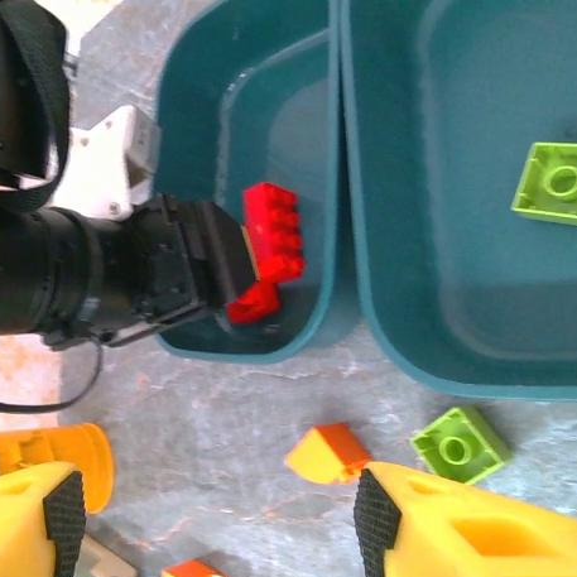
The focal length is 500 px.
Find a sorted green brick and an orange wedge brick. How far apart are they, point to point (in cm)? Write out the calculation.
Sorted green brick: pixel (566, 183), depth ≈ 21.8 cm
Orange wedge brick: pixel (325, 453), depth ≈ 28.3 cm
Gap in the image plane ≈ 16.9 cm
Depth gap = 28.3 - 21.8 = 6.5 cm
Straight-line distance = √(gap in the image plane² + depth gap²) = √(16.9² + 6.5²) = 18.1 cm
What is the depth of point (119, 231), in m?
0.233
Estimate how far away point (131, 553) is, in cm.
46.1
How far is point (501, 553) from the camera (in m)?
0.070
